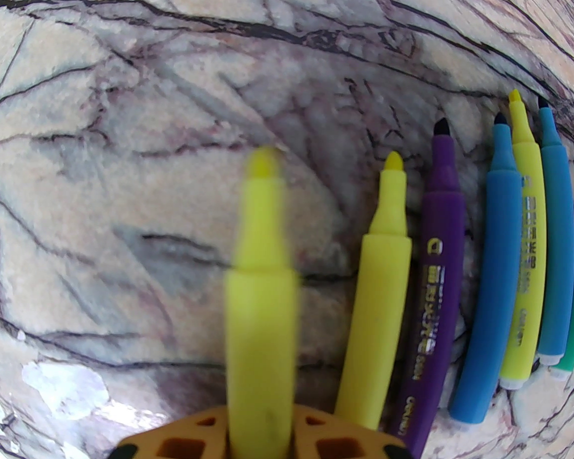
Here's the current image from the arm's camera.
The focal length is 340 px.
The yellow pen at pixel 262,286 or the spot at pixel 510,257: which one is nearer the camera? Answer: the yellow pen at pixel 262,286
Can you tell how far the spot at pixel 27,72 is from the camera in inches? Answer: around 3.4 inches
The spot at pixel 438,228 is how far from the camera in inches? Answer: around 3.7 inches
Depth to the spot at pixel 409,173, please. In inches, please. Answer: around 4.1 inches
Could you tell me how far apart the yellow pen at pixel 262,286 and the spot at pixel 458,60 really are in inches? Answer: around 4.8 inches
